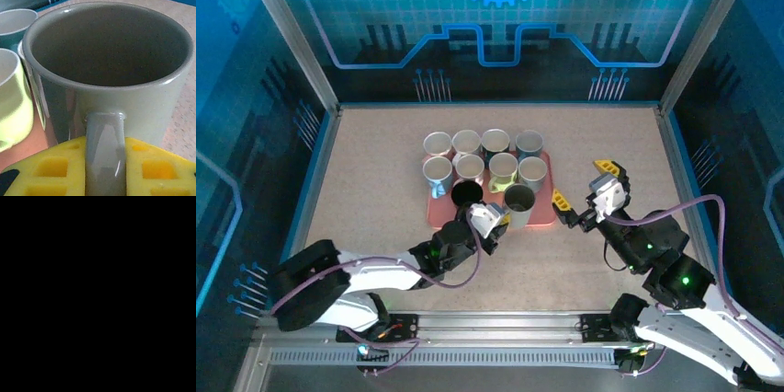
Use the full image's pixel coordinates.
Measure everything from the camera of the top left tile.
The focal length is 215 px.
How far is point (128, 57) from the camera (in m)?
0.14
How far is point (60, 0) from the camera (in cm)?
68.7
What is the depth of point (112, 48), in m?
0.14
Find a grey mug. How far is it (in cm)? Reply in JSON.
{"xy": [146, 104], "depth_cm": 7.9}
